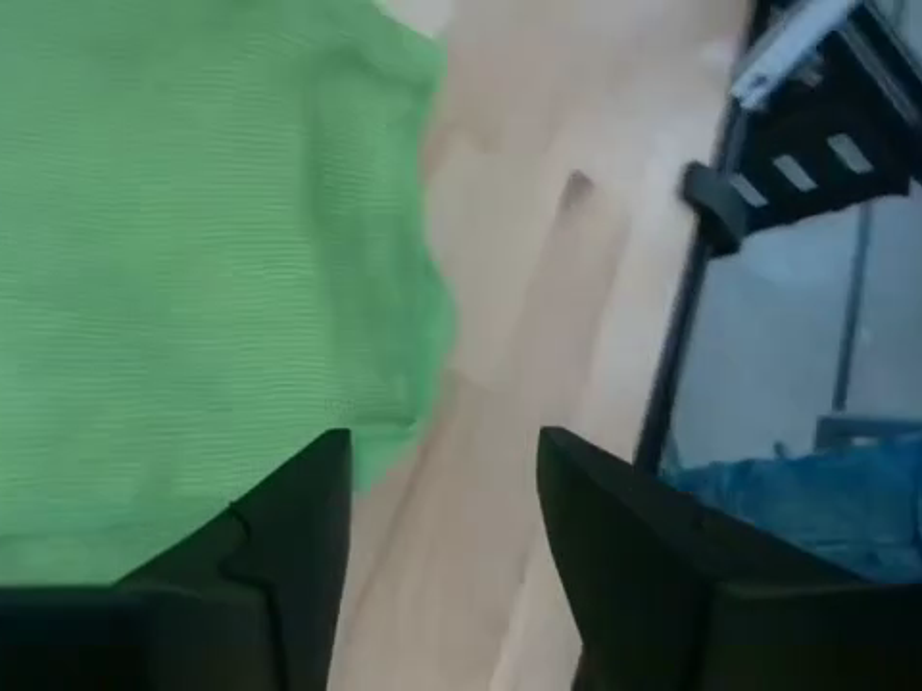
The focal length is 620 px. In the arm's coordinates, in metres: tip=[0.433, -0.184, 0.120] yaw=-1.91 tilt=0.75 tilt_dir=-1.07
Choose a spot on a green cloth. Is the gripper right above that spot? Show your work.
Green cloth: at (106, 286)
Spot straight below the gripper: (236, 462)
Error right in the image ≈ -0.046 m
Error up in the image ≈ 0.049 m
Image right, in the arm's axes = (cos(yaw), sin(yaw)) = (cos(-1.91), sin(-1.91)) = (-0.333, -0.943)
Image up, in the arm's axes = (-sin(yaw), cos(yaw)) = (0.943, -0.333)
Move = error right × image right + error up × image up = -0.046 × (-0.333, -0.943) + 0.049 × (0.943, -0.333) = (0.062, 0.027) m
Target = tip + move = (0.433, -0.184) + (0.062, 0.027) = (0.495, -0.157) m
Length of the move = √(0.062² + 0.027²) = 0.068 m
Lined up (within 0.02 m)? 0.068 ≥ 0.02, so no
